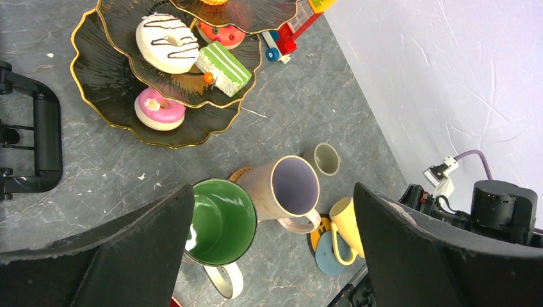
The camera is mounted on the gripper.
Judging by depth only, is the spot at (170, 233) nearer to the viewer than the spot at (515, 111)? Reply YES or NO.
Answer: YES
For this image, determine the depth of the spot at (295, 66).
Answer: 63.7 cm
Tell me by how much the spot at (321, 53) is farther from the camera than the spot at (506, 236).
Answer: 32.5 cm
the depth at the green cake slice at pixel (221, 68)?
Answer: 34.0 cm
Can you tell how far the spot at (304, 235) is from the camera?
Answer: 52.2 cm
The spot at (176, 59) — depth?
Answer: 30.9 cm
